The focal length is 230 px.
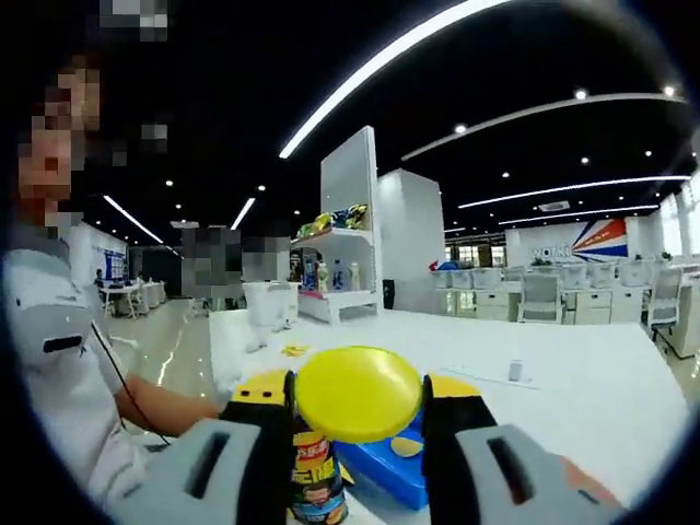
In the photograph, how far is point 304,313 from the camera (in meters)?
1.466

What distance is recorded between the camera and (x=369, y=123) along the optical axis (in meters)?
2.504

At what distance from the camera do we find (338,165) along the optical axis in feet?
5.737

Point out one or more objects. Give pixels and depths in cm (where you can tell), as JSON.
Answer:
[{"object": "blue box", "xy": [394, 465]}, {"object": "container", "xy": [315, 481]}, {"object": "yellow lid", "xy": [359, 392], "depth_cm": 9.3}]

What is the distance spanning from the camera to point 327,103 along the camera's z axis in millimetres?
1703

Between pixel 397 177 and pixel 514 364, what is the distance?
10.236ft

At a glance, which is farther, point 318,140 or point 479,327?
point 318,140

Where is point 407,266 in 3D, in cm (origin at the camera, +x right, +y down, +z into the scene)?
(61.7, 3.8, 305.0)

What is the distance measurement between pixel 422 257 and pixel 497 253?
3760 millimetres

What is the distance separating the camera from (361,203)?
151.6cm

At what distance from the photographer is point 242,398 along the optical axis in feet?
0.232

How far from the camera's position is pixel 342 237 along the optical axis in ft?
4.495

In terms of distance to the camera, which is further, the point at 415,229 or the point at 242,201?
the point at 242,201

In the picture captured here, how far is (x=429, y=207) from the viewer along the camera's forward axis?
3.520 m

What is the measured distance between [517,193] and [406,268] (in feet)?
10.769

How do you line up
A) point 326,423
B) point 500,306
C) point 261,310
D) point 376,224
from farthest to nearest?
point 500,306
point 376,224
point 261,310
point 326,423

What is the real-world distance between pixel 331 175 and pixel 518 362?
1.829 meters

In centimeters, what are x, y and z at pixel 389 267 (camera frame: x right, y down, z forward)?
(40.4, 5.5, 324.2)
